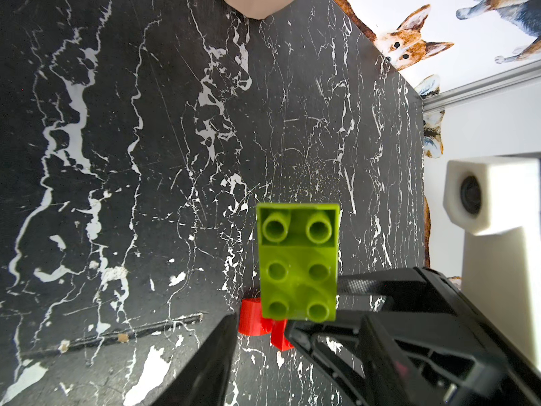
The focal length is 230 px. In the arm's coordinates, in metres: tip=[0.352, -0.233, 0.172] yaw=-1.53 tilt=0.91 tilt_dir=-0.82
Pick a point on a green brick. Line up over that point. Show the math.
Green brick: at (297, 229)
Spot straight below the gripper: (177, 267)
Error right in the picture ≈ -0.007 m (as if seen from straight overhead; perspective puts the point's pixel right of the landing spot)
Error up in the picture ≈ 0.039 m
Picture right, in the arm's axes = (cos(yaw), sin(yaw)) = (cos(-1.53), sin(-1.53)) = (0.041, -0.999)
Picture up, in the arm's axes = (-sin(yaw), cos(yaw)) = (0.999, 0.041)
Move = error right * picture right + error up * picture up = -0.007 * (0.041, -0.999) + 0.039 * (0.999, 0.041) = (0.039, 0.009) m
Goal = tip + move = (0.352, -0.233) + (0.039, 0.009) = (0.391, -0.224) m
Distance to move = sqrt(0.039^2 + 0.009^2) = 0.040 m
Already lined up (within 0.02 m)? 0.040 >= 0.02, so no
